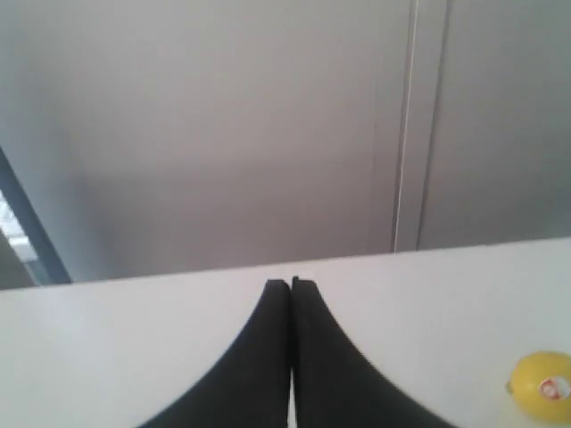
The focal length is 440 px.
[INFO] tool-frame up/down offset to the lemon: down: 18.1 cm
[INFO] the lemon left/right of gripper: right
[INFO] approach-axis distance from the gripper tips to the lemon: 16.5 cm
